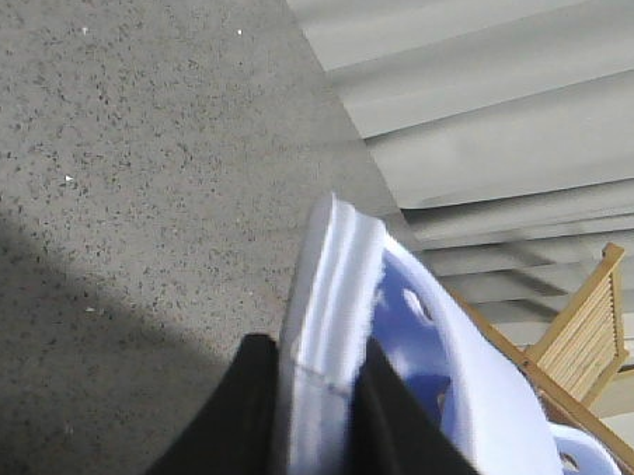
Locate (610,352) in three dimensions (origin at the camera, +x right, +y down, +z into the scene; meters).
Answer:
(0.513, 0.199, 1.237)

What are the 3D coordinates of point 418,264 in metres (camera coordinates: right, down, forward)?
(0.022, 0.006, 0.153)

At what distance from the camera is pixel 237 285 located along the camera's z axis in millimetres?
469

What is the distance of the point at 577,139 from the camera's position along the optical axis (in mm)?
803

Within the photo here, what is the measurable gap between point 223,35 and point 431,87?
30.6cm

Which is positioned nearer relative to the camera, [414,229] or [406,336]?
[406,336]

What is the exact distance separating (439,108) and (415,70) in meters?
0.058

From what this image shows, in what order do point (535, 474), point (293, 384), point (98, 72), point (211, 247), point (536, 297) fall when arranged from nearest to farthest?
point (293, 384) → point (535, 474) → point (98, 72) → point (211, 247) → point (536, 297)

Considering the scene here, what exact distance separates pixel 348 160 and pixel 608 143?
31.2cm

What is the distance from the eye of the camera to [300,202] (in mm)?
598

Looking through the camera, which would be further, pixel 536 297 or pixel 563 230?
pixel 536 297

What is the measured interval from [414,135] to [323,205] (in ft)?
2.450

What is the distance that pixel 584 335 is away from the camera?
104.3 cm

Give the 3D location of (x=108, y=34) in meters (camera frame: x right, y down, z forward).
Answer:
(-0.110, -0.108, 0.360)

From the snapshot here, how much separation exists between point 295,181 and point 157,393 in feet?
0.878

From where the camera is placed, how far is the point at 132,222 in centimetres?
36.2

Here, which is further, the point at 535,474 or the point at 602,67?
the point at 602,67

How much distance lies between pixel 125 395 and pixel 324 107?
16.49 inches

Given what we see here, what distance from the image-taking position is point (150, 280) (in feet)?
1.225

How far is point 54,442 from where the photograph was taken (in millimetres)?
294

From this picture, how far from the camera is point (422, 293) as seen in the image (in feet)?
0.502

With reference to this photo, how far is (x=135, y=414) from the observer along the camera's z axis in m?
0.347

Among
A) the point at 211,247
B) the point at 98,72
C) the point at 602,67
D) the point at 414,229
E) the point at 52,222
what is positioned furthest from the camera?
the point at 414,229
